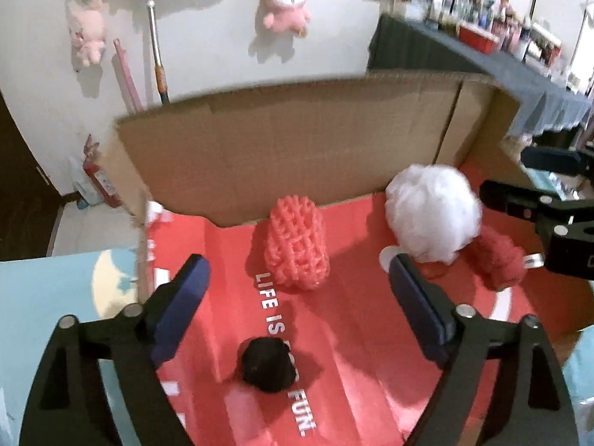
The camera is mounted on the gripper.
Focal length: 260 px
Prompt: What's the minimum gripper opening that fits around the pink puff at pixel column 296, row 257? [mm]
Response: Approx. 42 millimetres.

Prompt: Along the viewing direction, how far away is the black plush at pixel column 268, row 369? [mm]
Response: Approx. 136 millimetres.

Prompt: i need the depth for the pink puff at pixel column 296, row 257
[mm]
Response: Approx. 169 millimetres.

